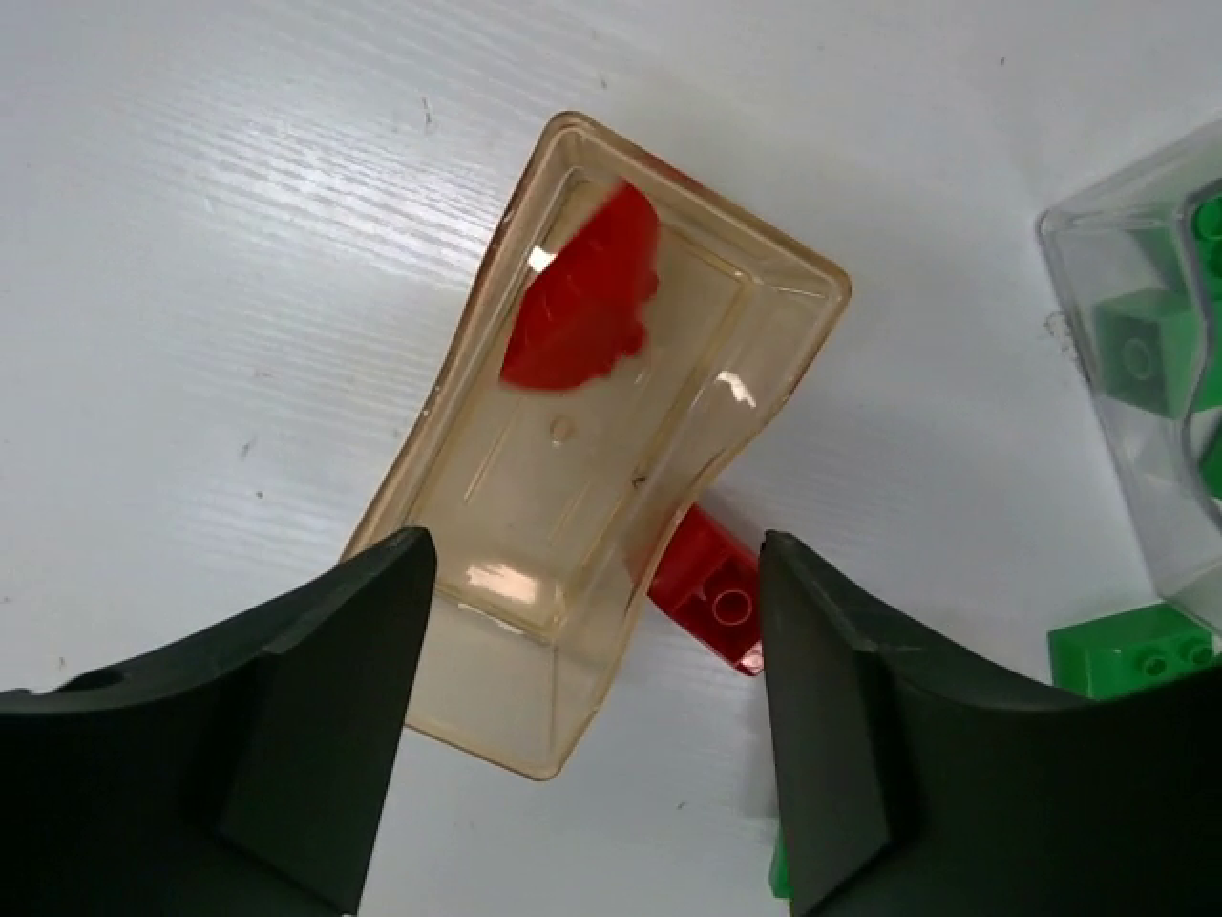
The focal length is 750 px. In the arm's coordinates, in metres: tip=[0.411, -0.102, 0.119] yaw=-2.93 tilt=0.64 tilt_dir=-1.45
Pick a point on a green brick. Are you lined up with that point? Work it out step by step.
Green brick: pixel (1142, 648)
Going straight down, the gripper lands at: (574, 438)
Offset right in the picture ≈ 0.197 m
Offset up in the picture ≈ -0.073 m
Picture right, in the arm's axes = (cos(yaw), sin(yaw)) = (cos(-2.93), sin(-2.93)) = (-0.978, -0.210)
Picture up, in the arm's axes = (-sin(yaw), cos(yaw)) = (0.210, -0.978)
Move = offset right × picture right + offset up × picture up = 0.197 × (-0.978, -0.210) + (-0.073) × (0.210, -0.978) = (-0.208, 0.030) m
Goal = tip + move = (0.411, -0.102) + (-0.208, 0.030) = (0.203, -0.072) m
Distance to move = √((-0.208)² + 0.030²) = 0.210 m
Lined up (within 0.02 m)? 0.210 ≥ 0.02, so no
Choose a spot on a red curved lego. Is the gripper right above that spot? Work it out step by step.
Red curved lego: pixel (579, 325)
Going straight down, the gripper lands at: (574, 438)
Offset right in the picture ≈ 0.001 m
Offset up in the picture ≈ 0.040 m
Picture right, in the arm's axes = (cos(yaw), sin(yaw)) = (cos(-2.93), sin(-2.93)) = (-0.978, -0.210)
Picture up, in the arm's axes = (-sin(yaw), cos(yaw)) = (0.210, -0.978)
Move = offset right × picture right + offset up × picture up = 0.001 × (-0.978, -0.210) + 0.040 × (0.210, -0.978) = (0.007, -0.039) m
Goal = tip + move = (0.411, -0.102) + (0.007, -0.039) = (0.418, -0.141) m
Distance to move = √(0.007² + (-0.039)²) = 0.040 m
Lined up (within 0.02 m)? 0.040 ≥ 0.02, so no
